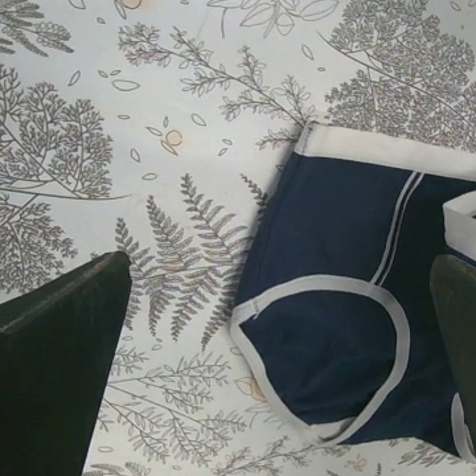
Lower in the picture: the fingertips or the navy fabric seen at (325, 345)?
the navy fabric seen at (325, 345)
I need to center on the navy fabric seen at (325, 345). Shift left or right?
right
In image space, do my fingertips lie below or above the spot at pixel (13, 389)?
above
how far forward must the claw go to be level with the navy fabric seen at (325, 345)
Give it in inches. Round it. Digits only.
2
